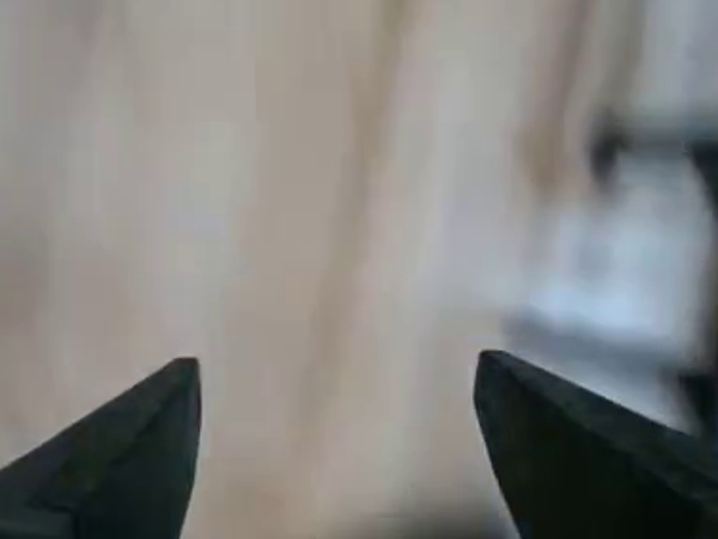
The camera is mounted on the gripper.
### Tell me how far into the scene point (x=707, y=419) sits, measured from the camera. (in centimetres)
43.3 centimetres.

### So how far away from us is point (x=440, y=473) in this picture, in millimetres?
Around 284 millimetres.

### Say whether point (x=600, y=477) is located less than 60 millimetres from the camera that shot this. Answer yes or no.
No

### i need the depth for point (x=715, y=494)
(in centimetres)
6.6 centimetres.

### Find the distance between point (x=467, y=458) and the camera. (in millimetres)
I'd say 296 millimetres.

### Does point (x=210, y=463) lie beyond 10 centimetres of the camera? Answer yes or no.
Yes

